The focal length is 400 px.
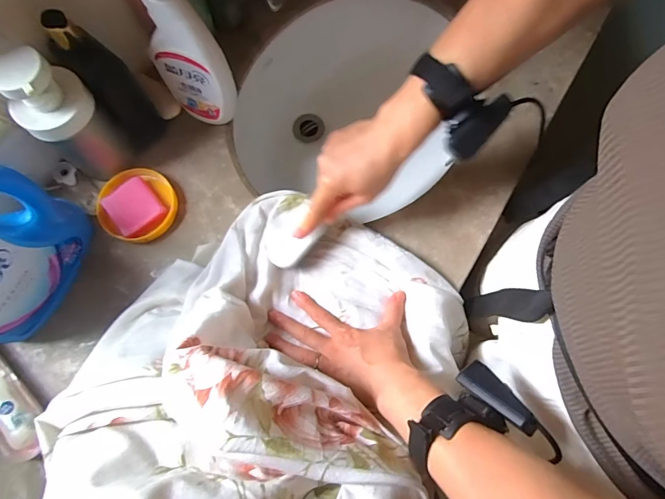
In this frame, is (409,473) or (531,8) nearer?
(531,8)

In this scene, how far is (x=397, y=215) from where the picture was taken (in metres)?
0.541

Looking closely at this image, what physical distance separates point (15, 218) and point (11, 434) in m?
0.243

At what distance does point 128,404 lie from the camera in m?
0.380

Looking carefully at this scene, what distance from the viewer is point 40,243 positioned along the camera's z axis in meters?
0.444

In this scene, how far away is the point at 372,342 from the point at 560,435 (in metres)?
0.201

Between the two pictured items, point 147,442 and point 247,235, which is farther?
point 247,235

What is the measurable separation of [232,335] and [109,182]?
0.932 ft

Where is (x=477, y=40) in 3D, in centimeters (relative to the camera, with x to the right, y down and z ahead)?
(12.5, -18.1, 34.5)

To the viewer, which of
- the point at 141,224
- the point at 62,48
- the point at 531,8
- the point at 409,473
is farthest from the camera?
the point at 141,224

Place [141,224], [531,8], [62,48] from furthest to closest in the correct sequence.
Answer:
[141,224]
[62,48]
[531,8]

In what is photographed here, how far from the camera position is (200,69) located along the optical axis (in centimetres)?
47.4

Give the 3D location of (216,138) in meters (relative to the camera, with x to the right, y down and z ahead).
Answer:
(-0.166, -0.159, 0.571)

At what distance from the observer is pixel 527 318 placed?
0.347 m

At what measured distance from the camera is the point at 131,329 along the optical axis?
45.0 centimetres

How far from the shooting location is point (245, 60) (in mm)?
602

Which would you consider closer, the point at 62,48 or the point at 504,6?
the point at 504,6

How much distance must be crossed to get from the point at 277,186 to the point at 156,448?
505 millimetres

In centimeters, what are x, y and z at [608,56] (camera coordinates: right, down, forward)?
(42.5, -29.7, 61.4)

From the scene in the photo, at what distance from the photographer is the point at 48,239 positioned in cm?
45.8

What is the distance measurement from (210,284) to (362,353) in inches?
7.66

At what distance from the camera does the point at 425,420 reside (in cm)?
33.8

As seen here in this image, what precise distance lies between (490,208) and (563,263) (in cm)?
25.3
